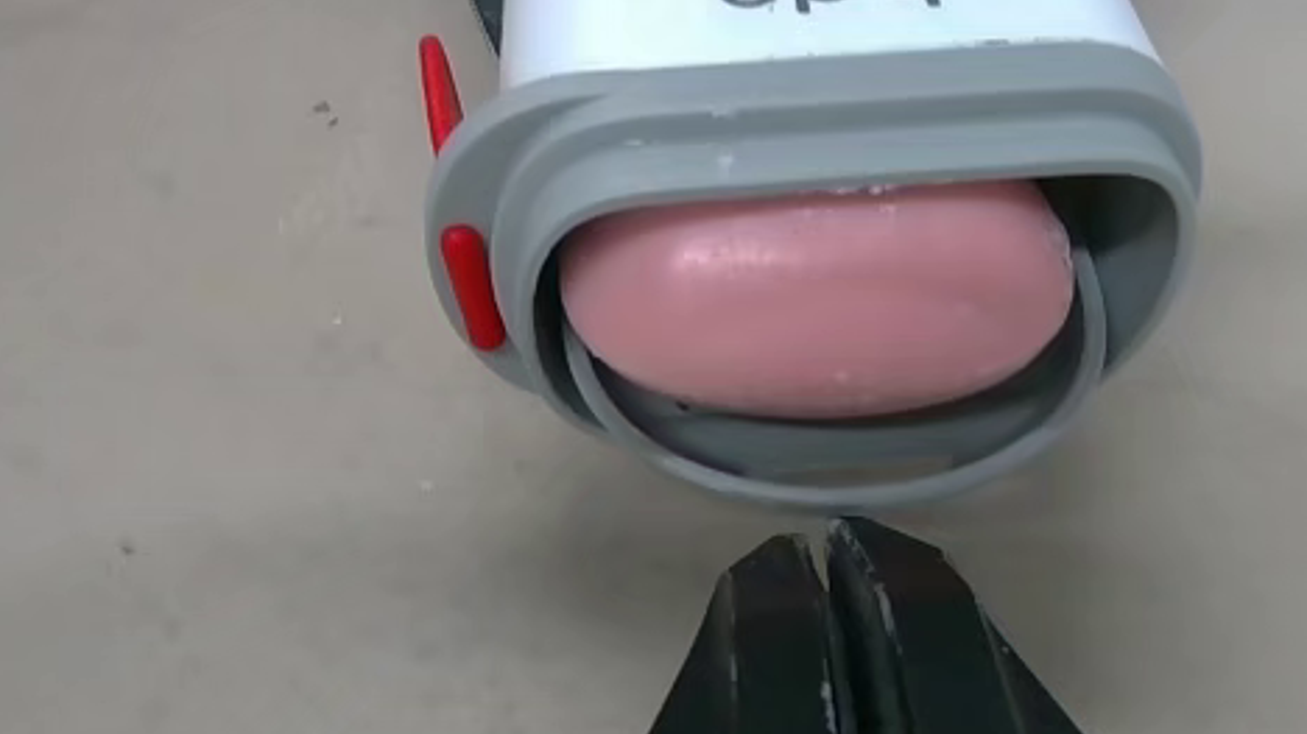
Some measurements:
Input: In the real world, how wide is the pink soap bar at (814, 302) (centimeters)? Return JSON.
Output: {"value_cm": 2.0}
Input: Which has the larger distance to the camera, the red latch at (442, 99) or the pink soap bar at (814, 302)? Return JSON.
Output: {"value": "red latch"}
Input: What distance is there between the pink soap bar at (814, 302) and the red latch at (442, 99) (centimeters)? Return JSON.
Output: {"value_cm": 6.1}
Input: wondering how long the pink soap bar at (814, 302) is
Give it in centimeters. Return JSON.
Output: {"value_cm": 4.5}
